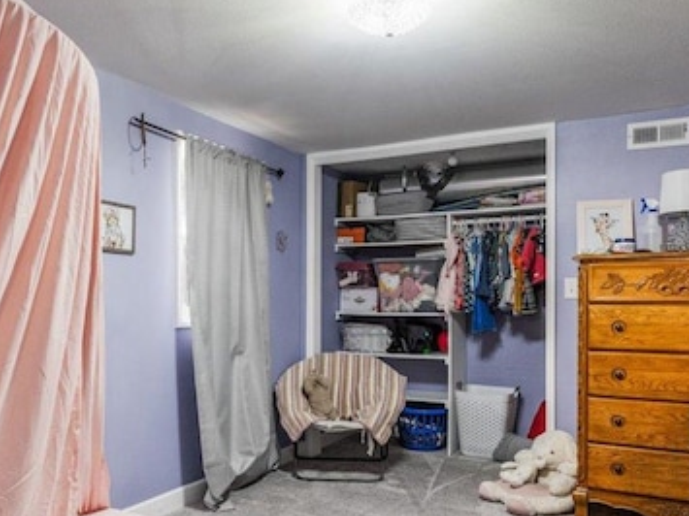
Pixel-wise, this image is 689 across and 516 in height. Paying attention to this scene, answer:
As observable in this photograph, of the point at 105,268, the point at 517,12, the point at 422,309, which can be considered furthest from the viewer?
the point at 422,309

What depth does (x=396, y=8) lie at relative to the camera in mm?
2160

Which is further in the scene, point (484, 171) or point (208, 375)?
point (484, 171)

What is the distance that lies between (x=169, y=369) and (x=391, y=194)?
95.1 inches

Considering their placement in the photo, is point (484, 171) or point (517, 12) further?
point (484, 171)

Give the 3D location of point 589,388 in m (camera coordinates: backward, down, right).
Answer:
(-3.07, 0.70, 1.29)

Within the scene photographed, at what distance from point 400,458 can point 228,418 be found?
4.76 ft

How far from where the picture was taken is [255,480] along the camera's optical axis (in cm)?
363

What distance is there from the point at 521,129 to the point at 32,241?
3532 millimetres

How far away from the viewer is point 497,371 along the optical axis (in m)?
4.65

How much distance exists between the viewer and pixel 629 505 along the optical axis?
114 inches

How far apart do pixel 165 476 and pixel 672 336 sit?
2790 millimetres

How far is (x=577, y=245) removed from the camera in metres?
3.83

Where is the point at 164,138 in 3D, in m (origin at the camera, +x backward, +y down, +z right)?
(-3.35, -0.67, -1.03)

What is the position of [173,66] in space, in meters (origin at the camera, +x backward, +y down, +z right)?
(-2.91, -0.92, -0.84)

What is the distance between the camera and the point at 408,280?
4.72m

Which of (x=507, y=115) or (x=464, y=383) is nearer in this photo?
(x=507, y=115)

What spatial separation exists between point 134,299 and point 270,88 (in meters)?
1.35

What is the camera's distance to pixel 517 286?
4.09 metres

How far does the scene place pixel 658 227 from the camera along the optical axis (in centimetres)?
347

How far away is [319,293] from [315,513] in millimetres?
1895

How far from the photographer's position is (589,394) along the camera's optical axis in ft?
10.1

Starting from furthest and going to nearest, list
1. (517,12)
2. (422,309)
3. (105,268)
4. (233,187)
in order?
(422,309)
(233,187)
(105,268)
(517,12)
